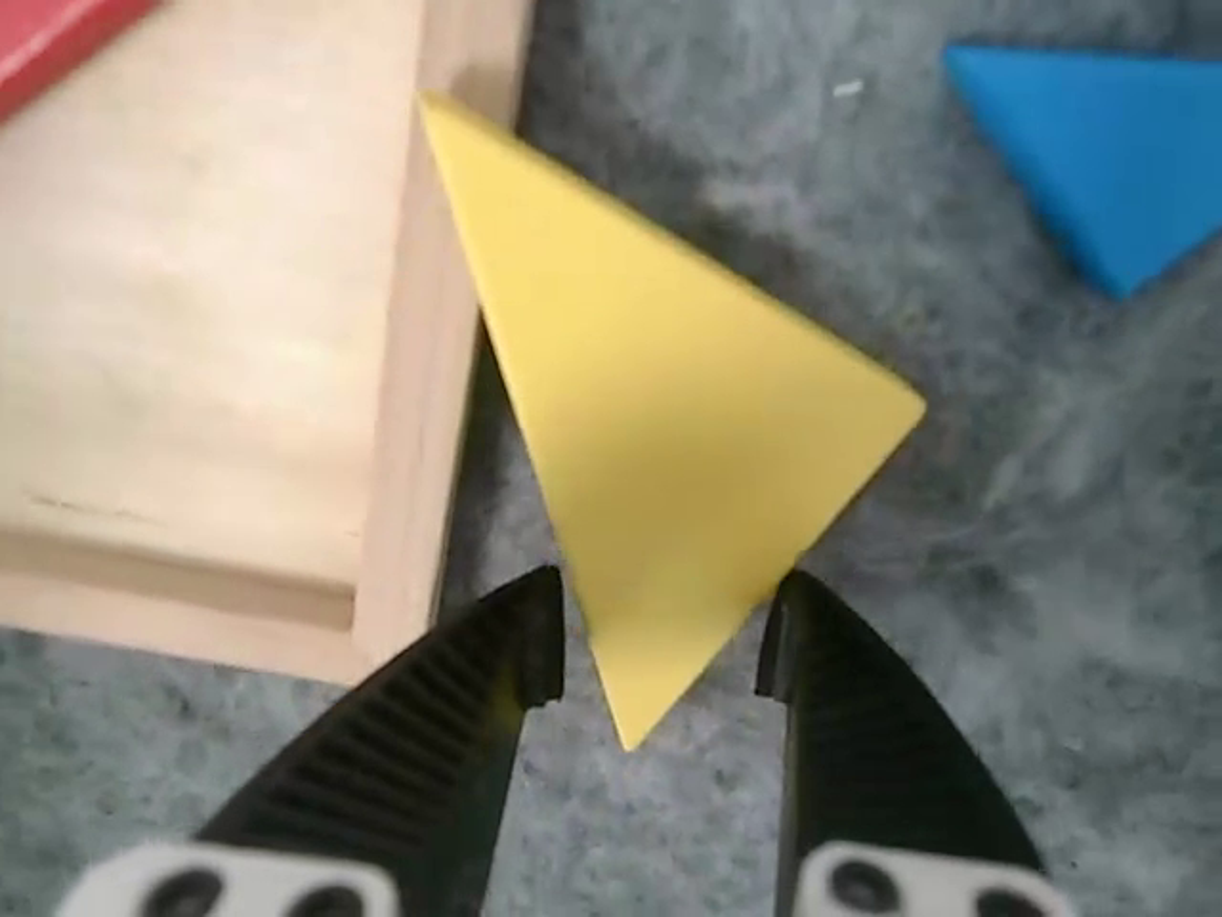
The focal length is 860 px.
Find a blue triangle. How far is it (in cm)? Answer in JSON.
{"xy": [1110, 153], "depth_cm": 9.3}
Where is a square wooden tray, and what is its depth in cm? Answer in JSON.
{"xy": [430, 384], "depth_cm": 10.9}
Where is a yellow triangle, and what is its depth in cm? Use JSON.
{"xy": [661, 421], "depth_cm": 10.2}
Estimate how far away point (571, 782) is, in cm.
14.6
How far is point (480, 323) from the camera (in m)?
0.108
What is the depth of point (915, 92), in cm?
9.8
